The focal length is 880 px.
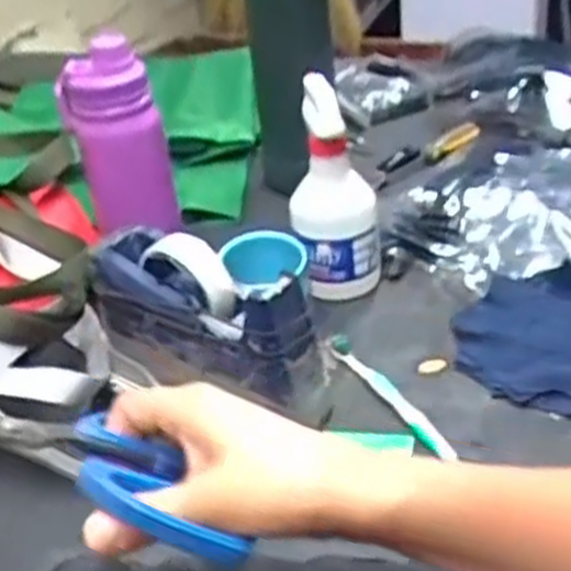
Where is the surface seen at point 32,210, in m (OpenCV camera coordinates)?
(-0.240, -0.071, 0.845)

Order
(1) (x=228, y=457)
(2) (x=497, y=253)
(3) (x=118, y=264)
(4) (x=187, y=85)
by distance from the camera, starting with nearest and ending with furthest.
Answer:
(1) (x=228, y=457) → (3) (x=118, y=264) → (2) (x=497, y=253) → (4) (x=187, y=85)

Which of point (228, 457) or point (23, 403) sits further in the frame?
point (23, 403)

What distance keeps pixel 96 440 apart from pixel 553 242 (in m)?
0.56

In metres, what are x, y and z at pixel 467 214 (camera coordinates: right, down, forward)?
(0.177, -0.069, 0.855)

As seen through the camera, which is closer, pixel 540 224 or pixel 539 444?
pixel 539 444

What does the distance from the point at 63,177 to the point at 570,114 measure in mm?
603

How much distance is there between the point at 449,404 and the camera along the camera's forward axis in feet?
2.17

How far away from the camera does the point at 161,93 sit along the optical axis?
4.125 ft

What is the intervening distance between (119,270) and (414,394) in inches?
9.86

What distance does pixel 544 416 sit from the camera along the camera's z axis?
2.107ft

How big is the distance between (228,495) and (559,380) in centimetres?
38.7

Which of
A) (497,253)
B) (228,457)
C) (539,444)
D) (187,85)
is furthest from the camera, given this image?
(187,85)

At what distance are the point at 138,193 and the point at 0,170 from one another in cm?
14.6

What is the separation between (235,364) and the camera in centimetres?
64.8

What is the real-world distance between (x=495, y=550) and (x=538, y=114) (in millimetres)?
789

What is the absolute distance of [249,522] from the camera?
35.0cm

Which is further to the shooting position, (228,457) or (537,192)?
(537,192)

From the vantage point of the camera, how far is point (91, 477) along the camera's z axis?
0.35 metres

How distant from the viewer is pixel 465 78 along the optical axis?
1139mm

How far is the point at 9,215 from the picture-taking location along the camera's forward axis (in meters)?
0.80

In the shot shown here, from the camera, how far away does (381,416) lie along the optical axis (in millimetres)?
655

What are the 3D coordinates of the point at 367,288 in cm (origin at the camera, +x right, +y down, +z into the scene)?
(7.5, 0.3, 80.2)
